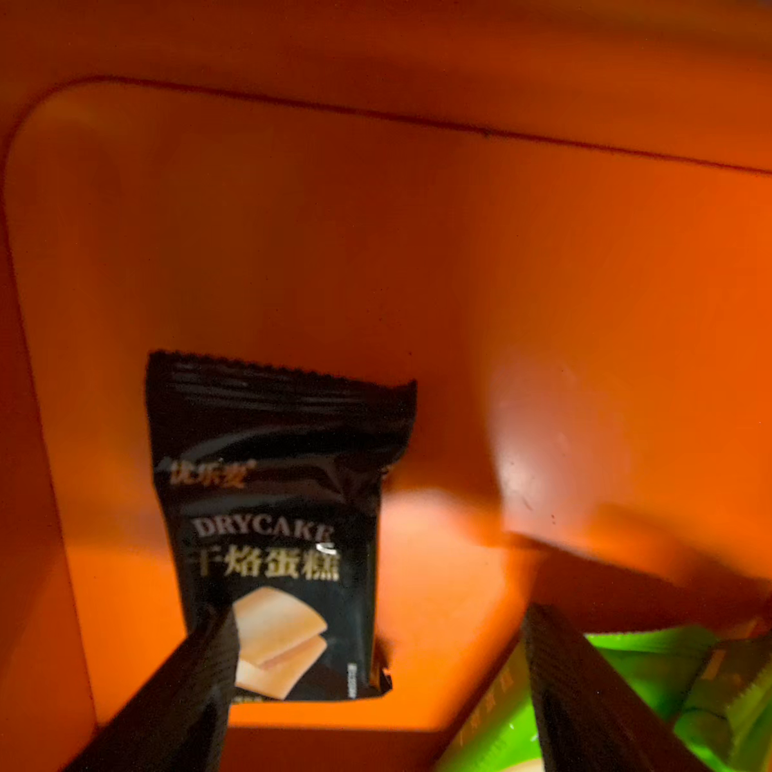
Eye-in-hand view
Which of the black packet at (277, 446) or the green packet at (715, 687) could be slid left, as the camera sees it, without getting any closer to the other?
the black packet
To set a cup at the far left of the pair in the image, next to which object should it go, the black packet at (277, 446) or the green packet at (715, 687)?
the black packet
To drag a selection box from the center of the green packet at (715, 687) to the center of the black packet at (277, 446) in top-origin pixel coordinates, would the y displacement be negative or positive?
negative
